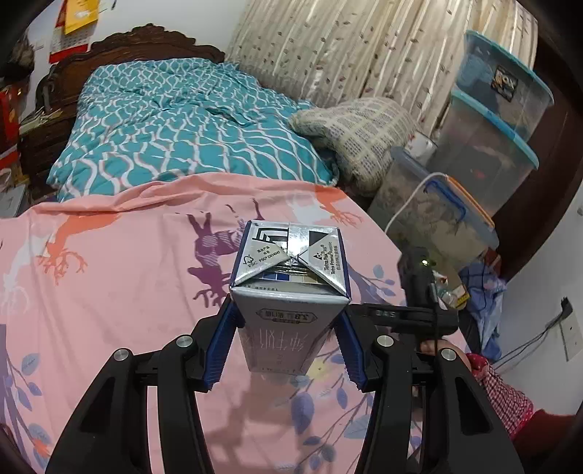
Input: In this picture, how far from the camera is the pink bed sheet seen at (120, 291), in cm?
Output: about 23.0 cm
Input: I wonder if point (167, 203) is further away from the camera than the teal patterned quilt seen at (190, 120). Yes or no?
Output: no
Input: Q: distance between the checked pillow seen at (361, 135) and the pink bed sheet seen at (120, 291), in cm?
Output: about 79.1 cm
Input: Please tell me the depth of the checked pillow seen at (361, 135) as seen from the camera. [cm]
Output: about 67.8 cm
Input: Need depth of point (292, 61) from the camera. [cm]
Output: about 128.5 cm
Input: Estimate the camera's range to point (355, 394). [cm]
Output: about 23.4 cm
